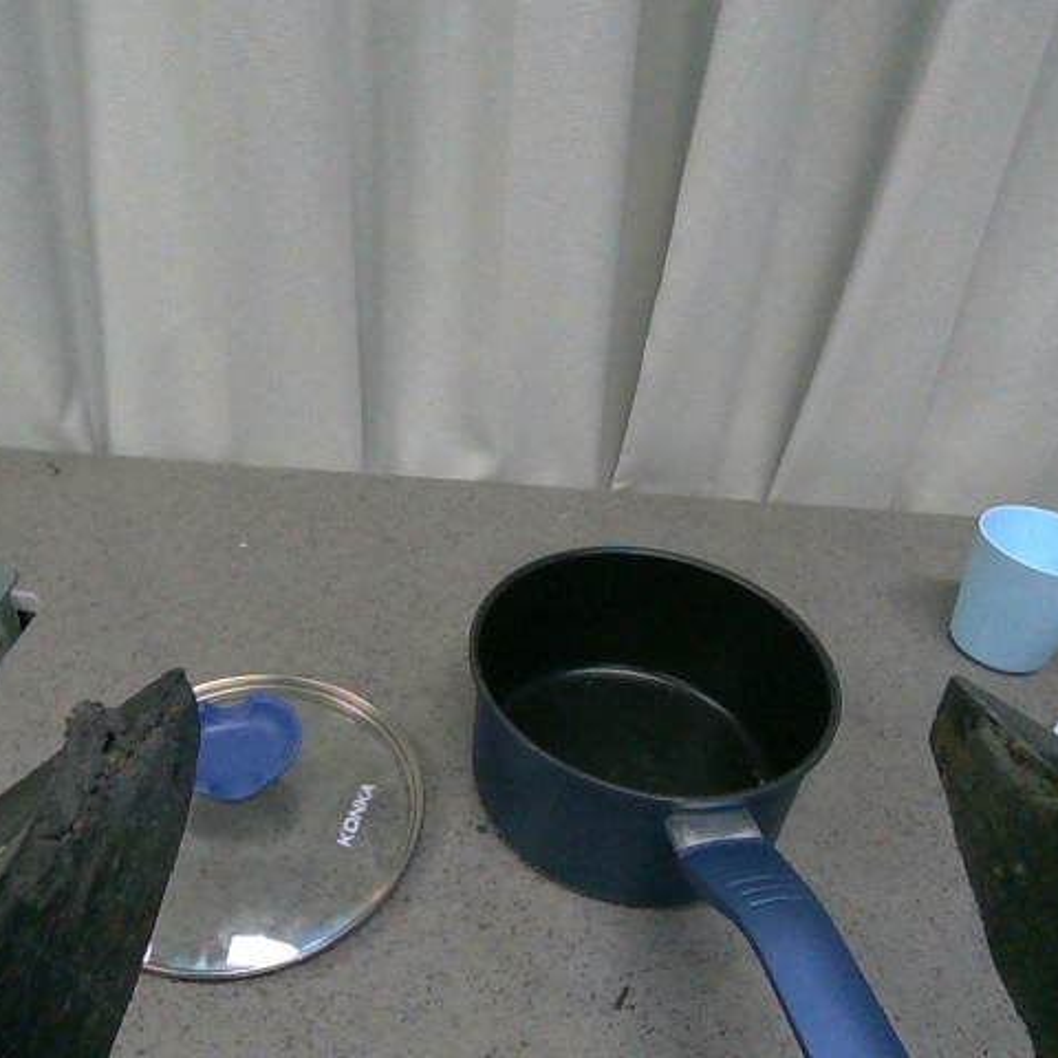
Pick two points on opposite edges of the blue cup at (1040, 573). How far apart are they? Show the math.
Actual size ≈ 10.4 cm
Edge pixels: (1012, 674), (1057, 515)
Apparent size = √((1057 - 1012)² + (674 - 515)²) = 165 px
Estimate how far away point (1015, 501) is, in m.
0.696
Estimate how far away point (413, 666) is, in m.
0.522
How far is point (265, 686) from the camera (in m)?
0.489
